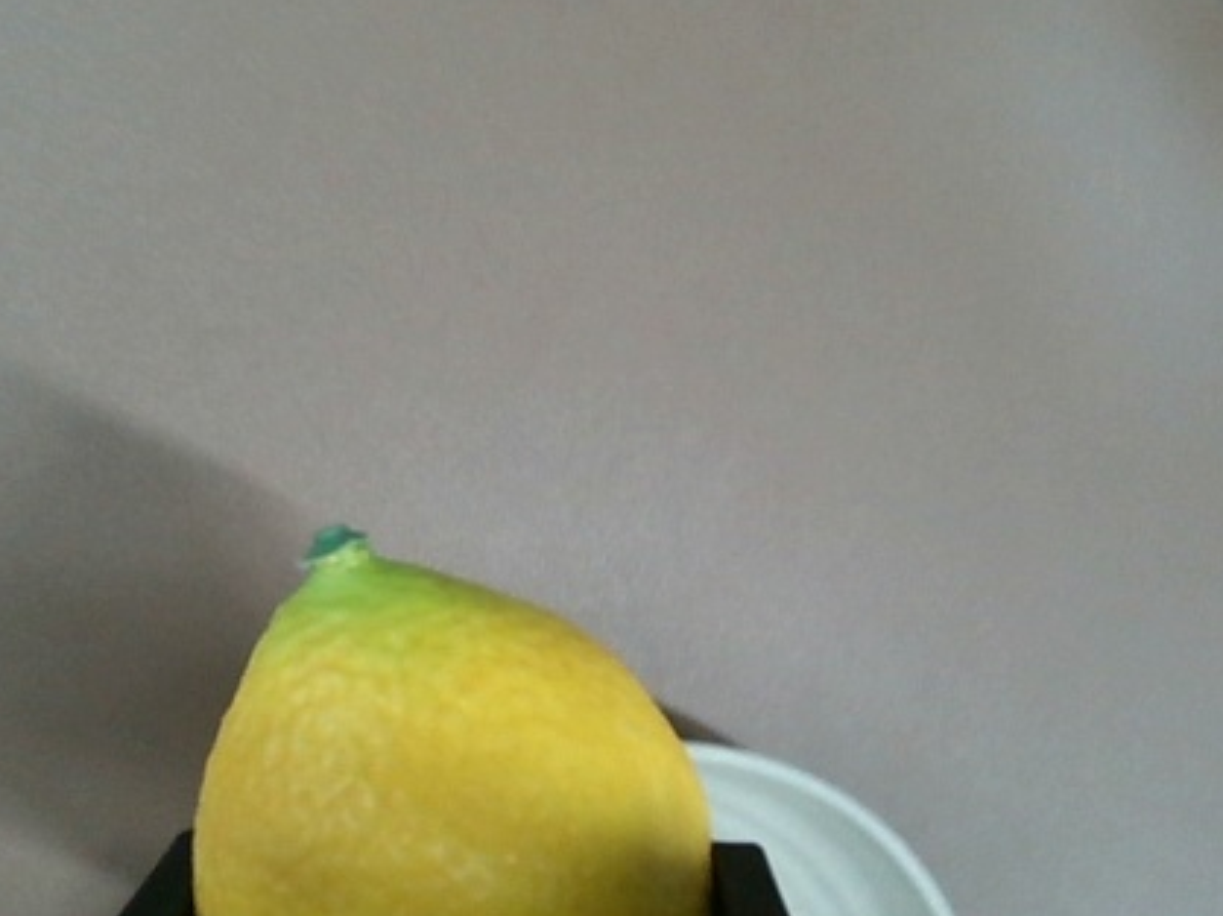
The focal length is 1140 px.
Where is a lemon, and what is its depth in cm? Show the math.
Pixel: (452, 817)
Edges: (194, 854), (709, 854)
Span in pixels = 709 - 194 = 515 px
Real span ≈ 6.3 cm
Depth = focal length * real span / span in pixels = 1140 * 6.3 / 515 = 13.9 cm
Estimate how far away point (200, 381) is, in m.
0.210
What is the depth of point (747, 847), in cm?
15.3
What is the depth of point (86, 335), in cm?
20.2
